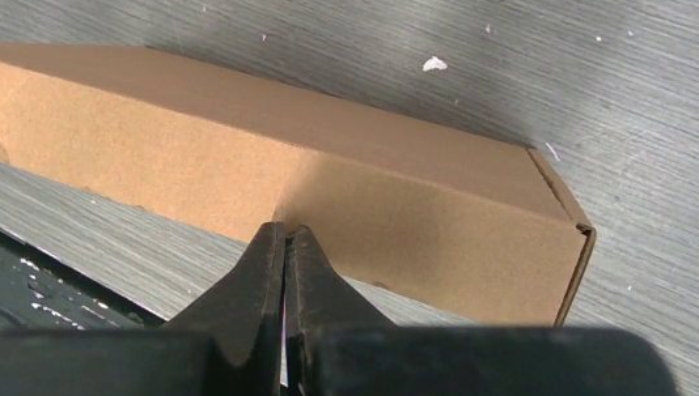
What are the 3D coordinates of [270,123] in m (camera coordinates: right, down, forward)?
(-0.024, -0.022, 0.165)

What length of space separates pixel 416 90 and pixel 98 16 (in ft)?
0.567

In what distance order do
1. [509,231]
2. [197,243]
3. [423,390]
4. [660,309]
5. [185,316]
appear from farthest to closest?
[197,243]
[660,309]
[509,231]
[185,316]
[423,390]

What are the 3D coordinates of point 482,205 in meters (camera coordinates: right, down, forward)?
(0.031, 0.002, 0.140)

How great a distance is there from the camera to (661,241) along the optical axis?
0.852ft

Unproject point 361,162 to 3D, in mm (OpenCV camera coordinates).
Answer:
(3, -9, 145)

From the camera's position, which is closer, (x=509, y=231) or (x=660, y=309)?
(x=509, y=231)

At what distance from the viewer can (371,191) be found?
0.144 m

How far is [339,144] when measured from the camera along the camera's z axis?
6.33 inches

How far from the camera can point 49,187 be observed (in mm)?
320

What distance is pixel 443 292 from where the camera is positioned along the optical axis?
0.476 feet

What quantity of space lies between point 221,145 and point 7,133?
0.070m

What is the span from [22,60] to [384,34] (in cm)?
15.5

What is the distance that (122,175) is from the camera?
0.154m

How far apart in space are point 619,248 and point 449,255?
15.4cm

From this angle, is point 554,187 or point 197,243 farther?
point 197,243

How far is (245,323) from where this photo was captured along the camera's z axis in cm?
8.2

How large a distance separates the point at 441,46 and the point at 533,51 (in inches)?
1.53

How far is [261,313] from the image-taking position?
0.284 ft

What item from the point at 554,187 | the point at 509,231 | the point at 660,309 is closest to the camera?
the point at 509,231

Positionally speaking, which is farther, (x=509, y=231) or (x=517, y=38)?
(x=517, y=38)

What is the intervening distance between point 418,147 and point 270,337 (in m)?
0.123

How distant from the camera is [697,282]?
0.857ft
